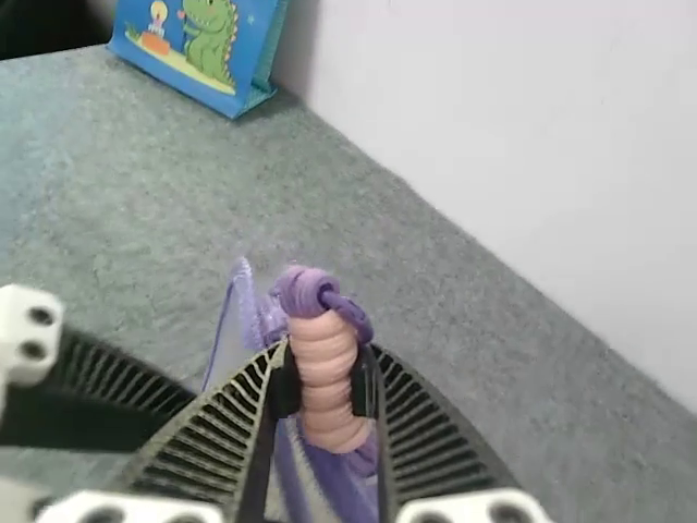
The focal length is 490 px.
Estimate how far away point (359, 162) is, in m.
0.56
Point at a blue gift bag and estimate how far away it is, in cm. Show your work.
Location: (209, 48)
Endpoints: (125, 58), (272, 58)
Size in the image = 272 - 125 = 147 px
Physical size ≈ 17.3 cm
Distance from the camera = focal length * physical size / size in the image = 490 * 17.3 / 147 = 57.7 cm
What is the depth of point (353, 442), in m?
0.13
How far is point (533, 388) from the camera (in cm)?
42.1
